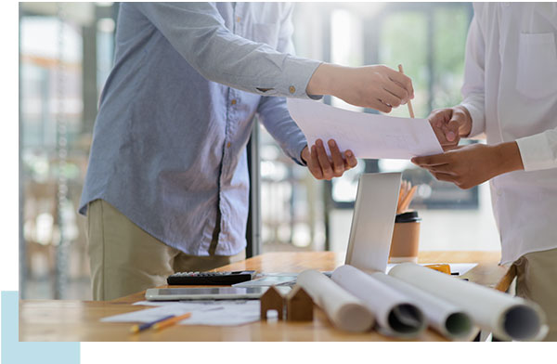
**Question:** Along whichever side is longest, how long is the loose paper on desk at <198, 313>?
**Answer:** 0.28 meters

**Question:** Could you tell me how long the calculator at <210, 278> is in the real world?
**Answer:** 0.18 meters

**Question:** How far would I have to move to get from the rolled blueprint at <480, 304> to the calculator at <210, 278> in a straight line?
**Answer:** 0.66 meters

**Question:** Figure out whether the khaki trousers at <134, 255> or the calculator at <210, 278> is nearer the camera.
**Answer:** The calculator

